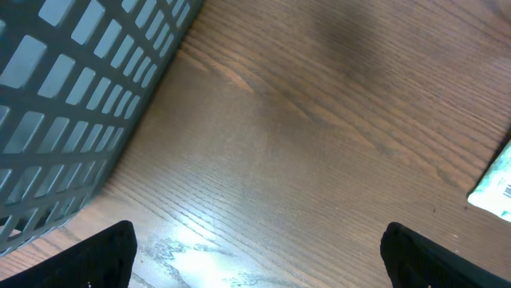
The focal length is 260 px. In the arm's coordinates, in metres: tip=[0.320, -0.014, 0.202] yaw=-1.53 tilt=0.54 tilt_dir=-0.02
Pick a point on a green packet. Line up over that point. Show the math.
Green packet: at (490, 196)
Where the gripper would land: (249, 188)
Error right in the image ≈ 0.291 m
Error up in the image ≈ -0.007 m
Image right, in the arm's axes = (cos(yaw), sin(yaw)) = (cos(-1.53), sin(-1.53)) = (0.041, -0.999)
Image up, in the arm's axes = (-sin(yaw), cos(yaw)) = (0.999, 0.041)
Move = error right × image right + error up × image up = 0.291 × (0.041, -0.999) + (-0.007) × (0.999, 0.041) = (0.005, -0.291) m
New position = tip + move = (0.320, -0.014) + (0.005, -0.291) = (0.325, -0.305) m
Distance to move = √(0.005² + (-0.291)²) = 0.291 m
Lined up before the move (within 0.02 m)? 0.291 ≥ 0.02, so no
